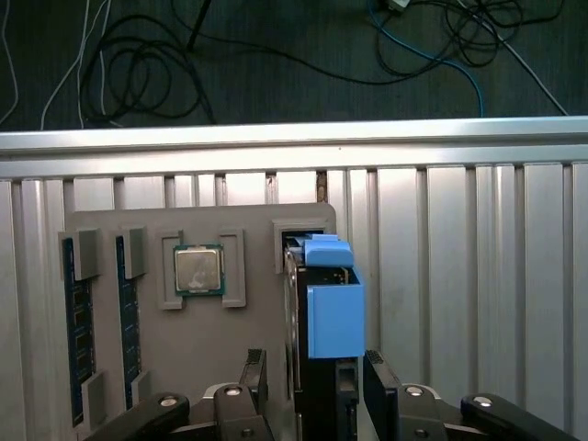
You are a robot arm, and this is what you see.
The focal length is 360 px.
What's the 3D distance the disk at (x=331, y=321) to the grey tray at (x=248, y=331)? around 0.167 meters
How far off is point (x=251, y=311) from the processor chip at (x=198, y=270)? around 0.052 meters
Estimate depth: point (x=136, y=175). around 0.285 meters
